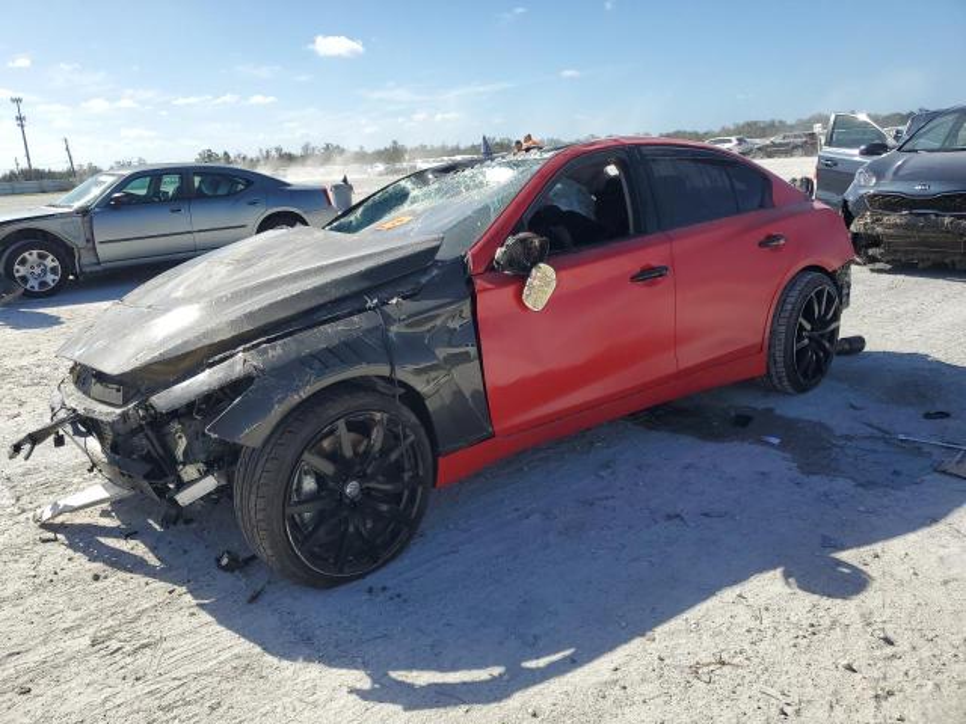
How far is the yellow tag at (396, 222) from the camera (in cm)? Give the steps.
Edge pixels: (376, 229), (412, 215)
True size ≈ 19.7 cm
Size in pixels = sqrt((412 - 376)^2 + (229 - 215)^2) = 39 px
Focal length ≈ 760 px
Distance = focal length * true size / size in pixels = 760 * 19.7 / 39 = 383.9 cm
